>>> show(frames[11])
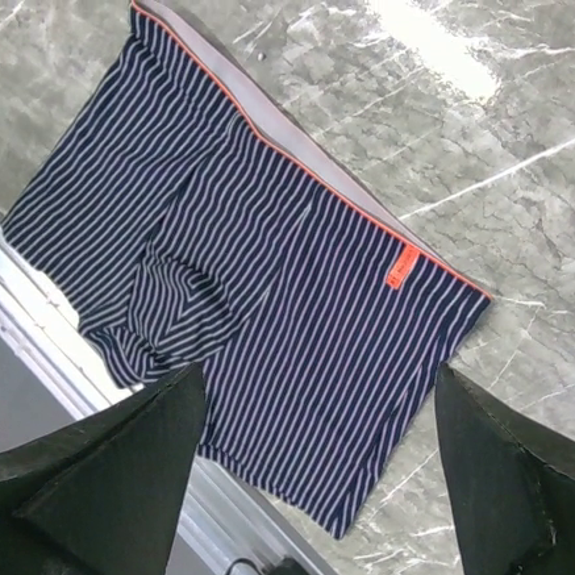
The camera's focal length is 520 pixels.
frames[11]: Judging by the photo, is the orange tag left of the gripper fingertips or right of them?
Right

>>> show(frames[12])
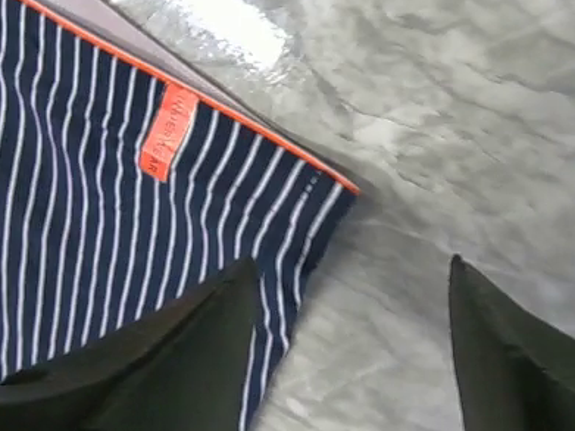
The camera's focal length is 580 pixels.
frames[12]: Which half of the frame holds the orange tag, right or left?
Left

